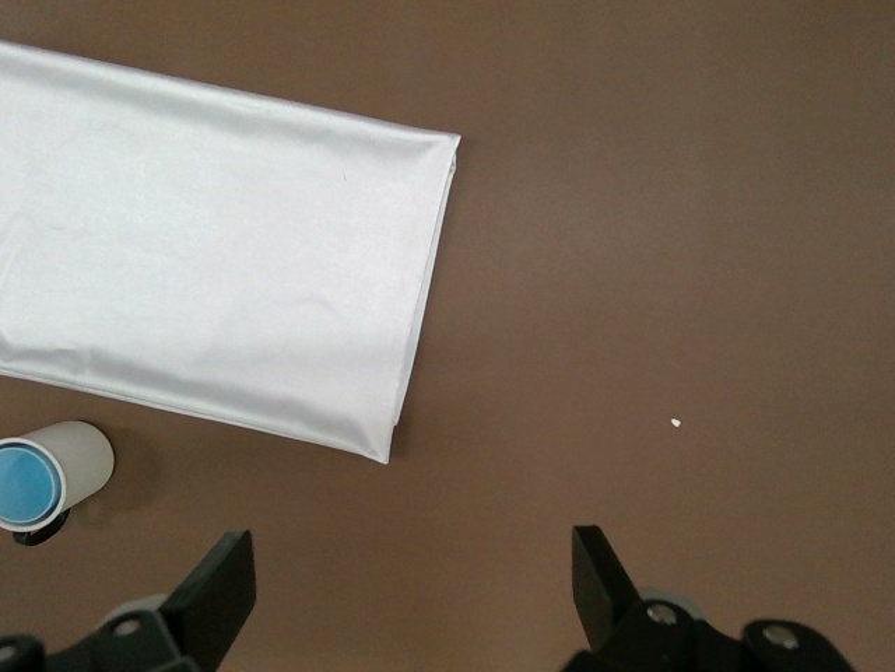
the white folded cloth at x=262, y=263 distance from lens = 22.7 inches
